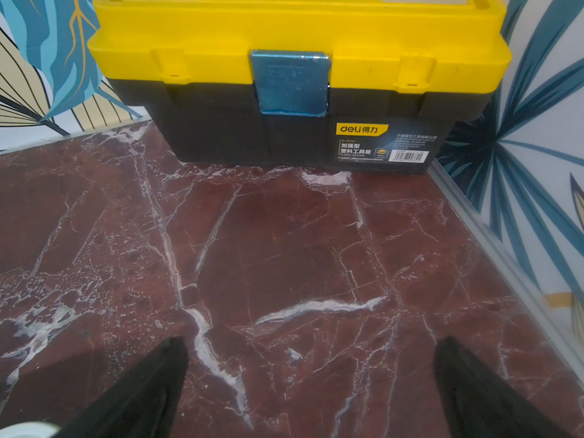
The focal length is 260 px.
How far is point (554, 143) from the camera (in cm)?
25.4
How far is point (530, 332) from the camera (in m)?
0.25
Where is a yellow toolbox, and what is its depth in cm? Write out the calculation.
Pixel: (331, 69)
Edges: (102, 71), (503, 71)
Span in the image = 503 − 102 = 401 px
True span ≈ 34.2 cm
Depth = focal length × true span ÷ span in the image = 260 × 34.2 ÷ 401 = 22.2 cm
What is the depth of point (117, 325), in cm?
25.5
